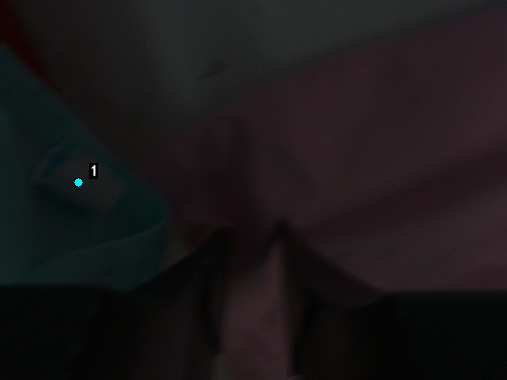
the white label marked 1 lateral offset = Left by 5.3cm
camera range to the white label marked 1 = 9.5cm
